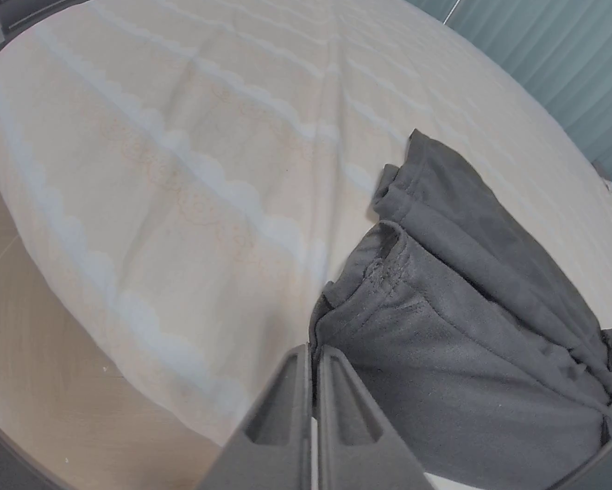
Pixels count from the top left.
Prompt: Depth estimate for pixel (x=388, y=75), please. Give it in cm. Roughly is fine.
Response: 24 centimetres

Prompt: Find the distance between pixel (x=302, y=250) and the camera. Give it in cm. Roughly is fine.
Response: 12 centimetres

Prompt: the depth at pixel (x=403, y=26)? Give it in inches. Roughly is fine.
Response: 16 inches

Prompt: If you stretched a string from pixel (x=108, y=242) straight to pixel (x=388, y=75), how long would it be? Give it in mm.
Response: 310 millimetres

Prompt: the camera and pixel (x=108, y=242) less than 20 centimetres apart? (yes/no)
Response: yes

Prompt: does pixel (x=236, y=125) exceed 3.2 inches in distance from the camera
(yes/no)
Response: yes

